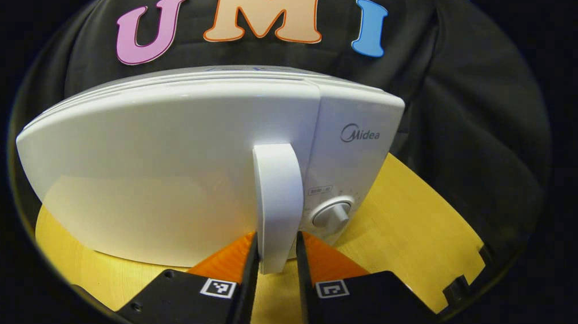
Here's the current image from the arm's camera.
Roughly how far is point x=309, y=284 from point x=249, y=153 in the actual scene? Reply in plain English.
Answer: Roughly 8.4 cm in a straight line.
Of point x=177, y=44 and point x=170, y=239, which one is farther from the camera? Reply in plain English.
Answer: Point x=177, y=44, it's more distant.
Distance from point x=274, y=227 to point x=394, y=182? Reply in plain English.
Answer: approx 41.5 cm
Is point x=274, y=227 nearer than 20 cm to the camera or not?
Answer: yes
